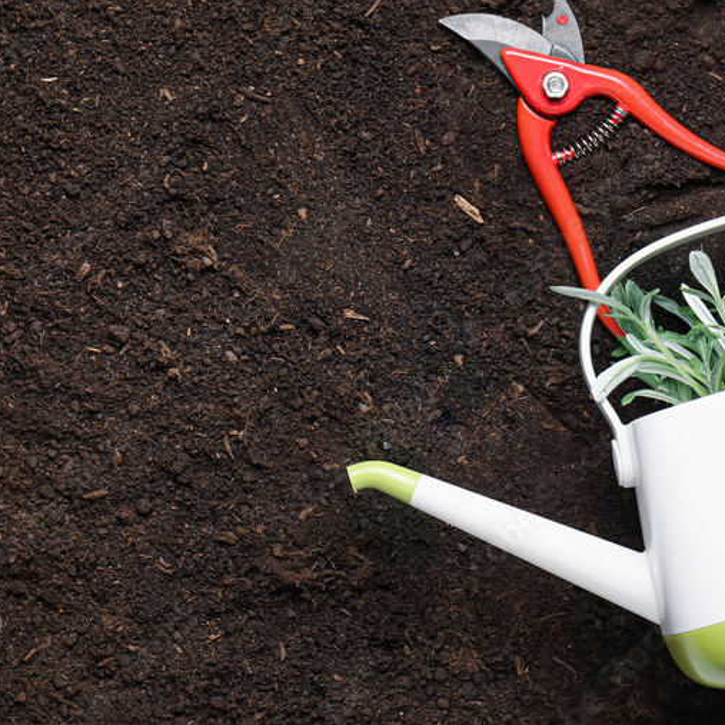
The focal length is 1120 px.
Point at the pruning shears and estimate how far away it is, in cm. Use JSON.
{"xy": [564, 93], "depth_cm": 63.7}
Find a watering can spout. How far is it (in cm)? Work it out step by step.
Pixel: (524, 536)
Edge pixels: (355, 465), (661, 599)
Size in pixels = sqrt((661 - 355)^2 + (599 - 465)^2) = 334 px
Physical size ≈ 16.6 cm
Distance = focal length * physical size / size in pixels = 1120 * 16.6 / 334 = 55.7 cm
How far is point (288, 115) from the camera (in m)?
0.649
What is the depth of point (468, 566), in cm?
63.9
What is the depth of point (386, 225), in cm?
64.8
